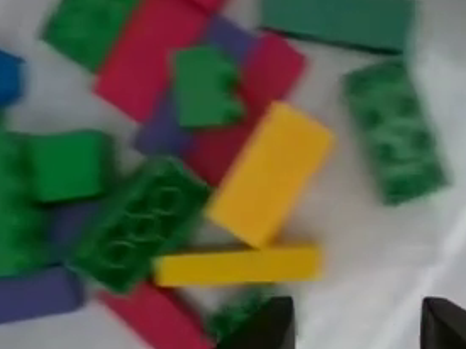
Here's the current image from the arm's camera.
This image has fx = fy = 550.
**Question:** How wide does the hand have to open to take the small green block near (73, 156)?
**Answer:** 0.035 m

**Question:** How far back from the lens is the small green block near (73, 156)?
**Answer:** 0.248 m

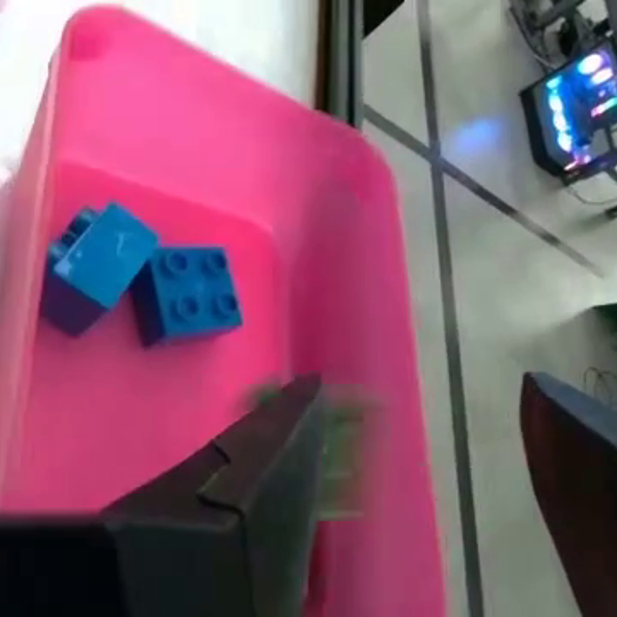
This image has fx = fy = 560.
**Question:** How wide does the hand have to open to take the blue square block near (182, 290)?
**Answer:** 0.036 m

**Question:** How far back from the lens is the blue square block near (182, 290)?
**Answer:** 0.200 m

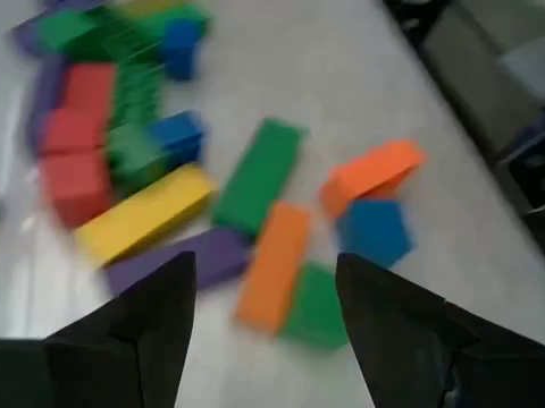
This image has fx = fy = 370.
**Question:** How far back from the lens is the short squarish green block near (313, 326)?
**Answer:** 0.167 m

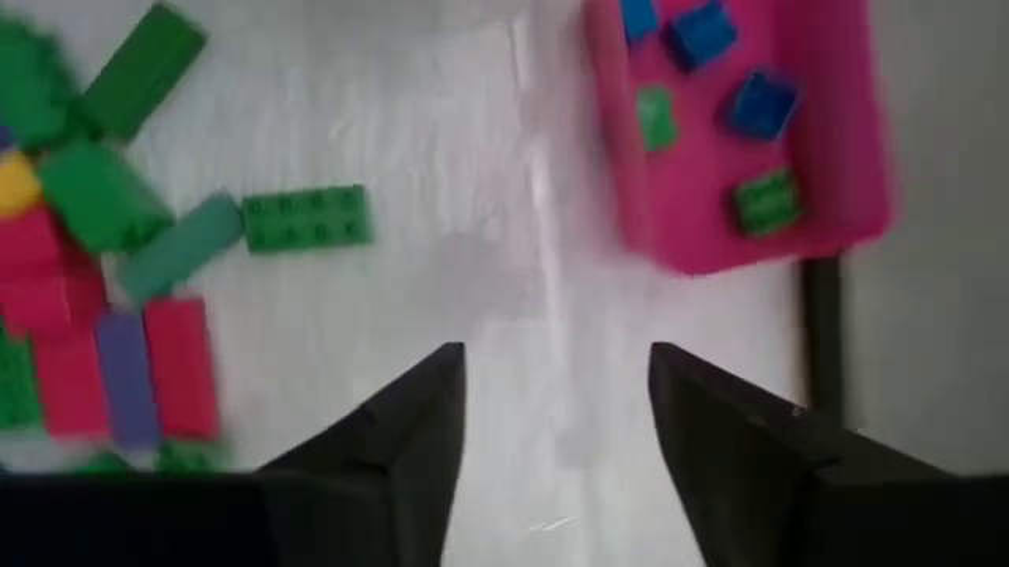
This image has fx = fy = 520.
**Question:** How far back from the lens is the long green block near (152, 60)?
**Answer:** 0.270 m

